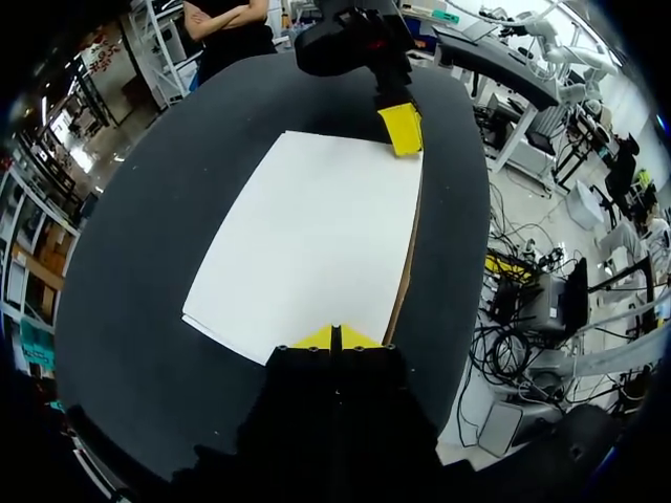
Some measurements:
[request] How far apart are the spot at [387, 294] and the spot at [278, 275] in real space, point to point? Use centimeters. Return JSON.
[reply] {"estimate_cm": 6.3}
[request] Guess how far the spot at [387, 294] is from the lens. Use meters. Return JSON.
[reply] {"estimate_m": 0.116}
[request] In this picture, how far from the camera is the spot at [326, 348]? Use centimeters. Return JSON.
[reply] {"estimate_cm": 8.6}
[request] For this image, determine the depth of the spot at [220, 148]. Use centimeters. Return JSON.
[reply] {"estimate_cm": 26.1}
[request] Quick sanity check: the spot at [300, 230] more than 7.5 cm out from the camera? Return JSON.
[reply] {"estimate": true}
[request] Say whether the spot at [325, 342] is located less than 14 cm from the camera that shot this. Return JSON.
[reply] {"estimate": true}
